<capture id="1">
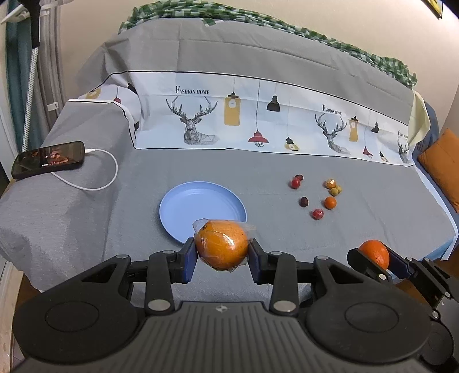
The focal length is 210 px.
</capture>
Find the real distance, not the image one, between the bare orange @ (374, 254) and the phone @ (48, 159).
51.5 centimeters.

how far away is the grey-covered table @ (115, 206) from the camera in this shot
47.2 centimeters.

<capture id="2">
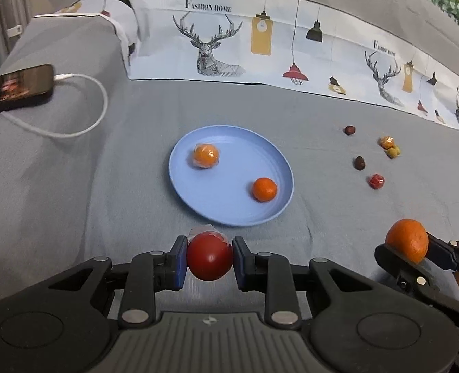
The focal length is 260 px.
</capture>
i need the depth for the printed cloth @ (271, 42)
63.8 centimeters.

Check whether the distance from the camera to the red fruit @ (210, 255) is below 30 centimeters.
Yes.

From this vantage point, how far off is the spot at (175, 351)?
4.8 centimeters.

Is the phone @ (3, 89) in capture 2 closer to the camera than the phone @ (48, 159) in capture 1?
Yes.

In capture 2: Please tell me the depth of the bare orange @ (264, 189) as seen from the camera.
38.8 centimeters.

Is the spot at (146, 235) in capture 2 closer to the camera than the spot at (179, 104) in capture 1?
Yes.

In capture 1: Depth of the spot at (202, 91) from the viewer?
73.5 centimeters.

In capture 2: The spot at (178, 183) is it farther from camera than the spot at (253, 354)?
Yes.

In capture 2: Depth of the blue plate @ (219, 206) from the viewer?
37.9 centimeters.

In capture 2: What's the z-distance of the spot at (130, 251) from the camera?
31.2 centimeters.

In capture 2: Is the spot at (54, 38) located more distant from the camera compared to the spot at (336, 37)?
No.

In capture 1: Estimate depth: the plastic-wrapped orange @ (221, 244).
12.2 centimeters.

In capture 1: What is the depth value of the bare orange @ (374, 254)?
15.9 centimeters.

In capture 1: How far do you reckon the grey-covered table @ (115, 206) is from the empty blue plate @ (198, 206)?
20.8 centimeters.

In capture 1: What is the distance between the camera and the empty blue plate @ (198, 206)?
51.8 centimeters.

